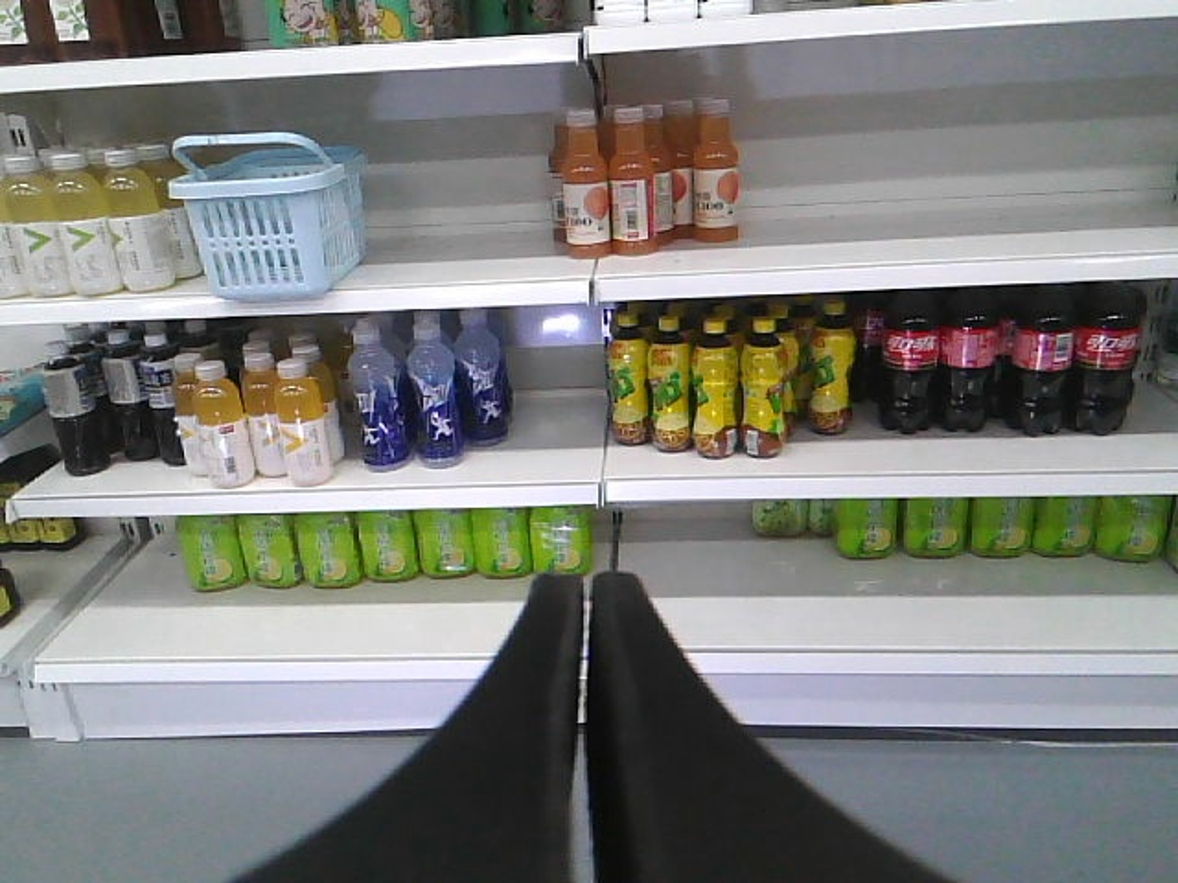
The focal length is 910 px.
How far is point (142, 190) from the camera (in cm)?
121.8
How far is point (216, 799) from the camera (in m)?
1.33
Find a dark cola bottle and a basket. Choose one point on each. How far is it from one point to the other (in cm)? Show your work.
Dark cola bottle: at (910, 322), depth ≈ 117.3 cm
Basket: at (277, 216), depth ≈ 112.8 cm
Gap across the image ≈ 80.9 cm
Depth gap = 117.3 - 112.8 = 4.5 cm
Straight-line distance = sqrt(gap across the image^2 + depth gap^2) = sqrt(80.9^2 + 4.5^2) = 81.0 cm
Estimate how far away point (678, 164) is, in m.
1.34
